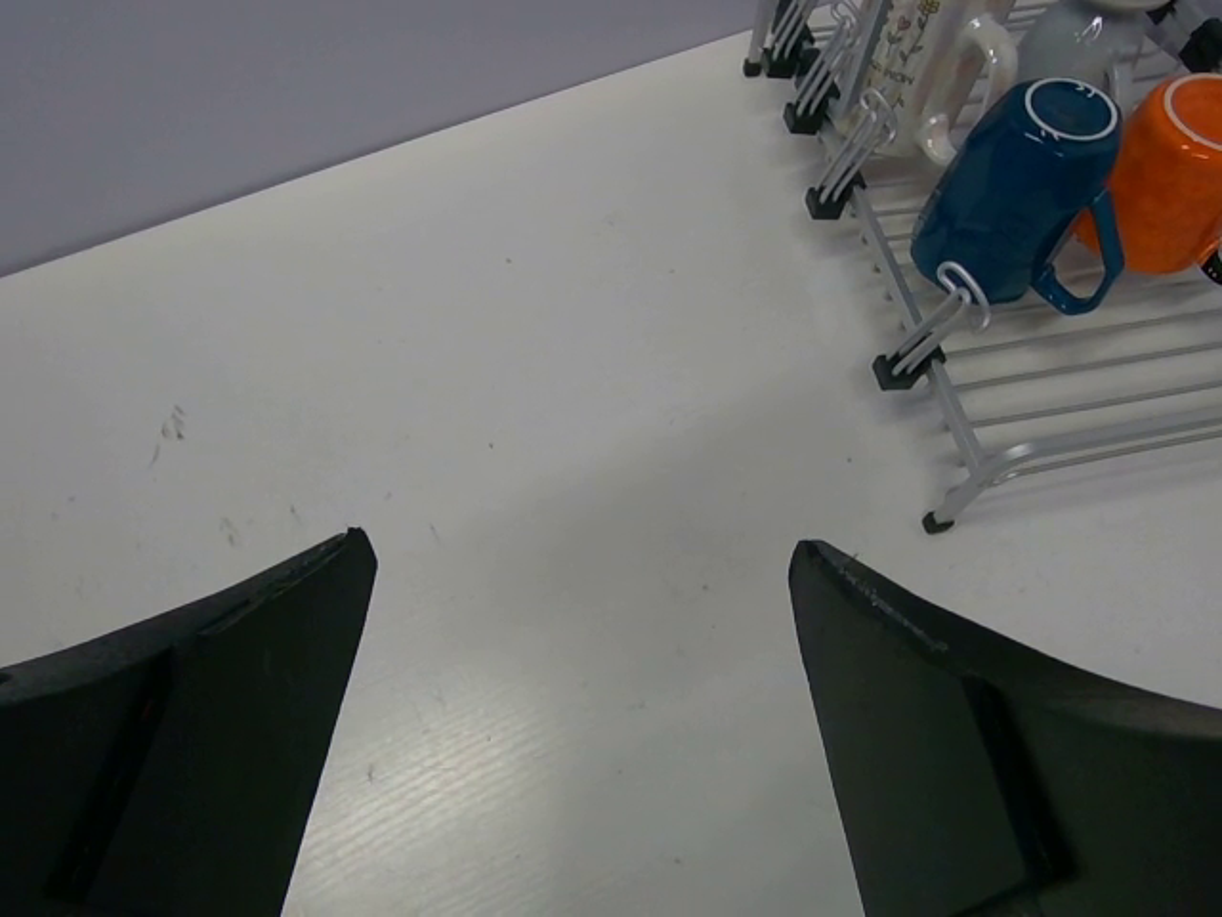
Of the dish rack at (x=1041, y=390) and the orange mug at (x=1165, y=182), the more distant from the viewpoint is the dish rack.
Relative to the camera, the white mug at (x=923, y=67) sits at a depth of 46 centimeters.
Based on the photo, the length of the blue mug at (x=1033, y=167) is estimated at 13 centimeters.
